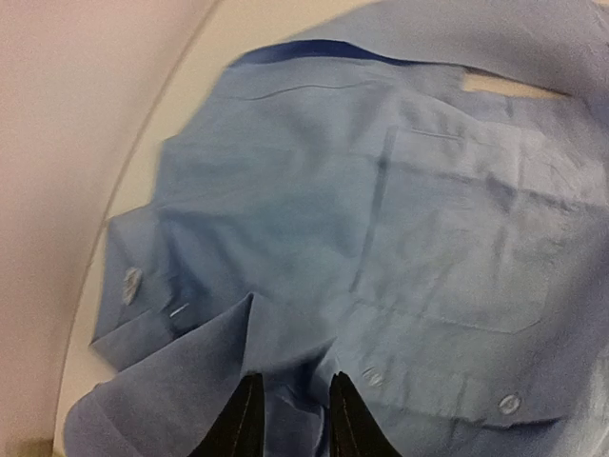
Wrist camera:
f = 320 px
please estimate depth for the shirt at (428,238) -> 192 millimetres
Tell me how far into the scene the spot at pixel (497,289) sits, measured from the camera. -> 167 millimetres
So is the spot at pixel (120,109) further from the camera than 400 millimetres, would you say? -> no
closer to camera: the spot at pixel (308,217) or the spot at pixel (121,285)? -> the spot at pixel (308,217)
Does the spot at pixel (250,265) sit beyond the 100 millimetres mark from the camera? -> yes
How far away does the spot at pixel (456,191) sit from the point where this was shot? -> 191 millimetres
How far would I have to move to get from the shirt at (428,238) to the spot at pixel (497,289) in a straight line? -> 55 millimetres
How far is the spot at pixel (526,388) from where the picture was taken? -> 144 millimetres
